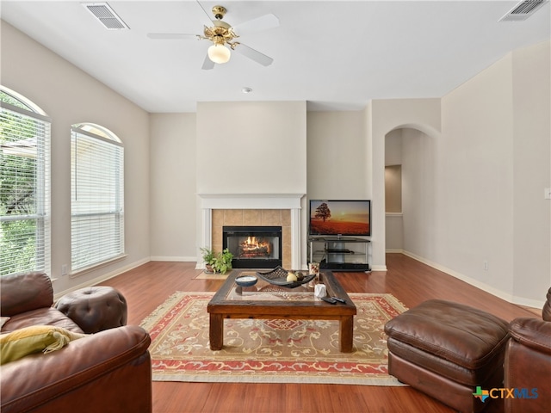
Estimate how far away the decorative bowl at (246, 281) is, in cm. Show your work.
Edges: (235, 281), (257, 281)
True size: about 21.2 cm
Size in the image = 257 - 235 = 22 px
Focal length: about 260 px
Distance = focal length * true size / size in the image = 260 * 21.2 / 22 = 250.5 cm
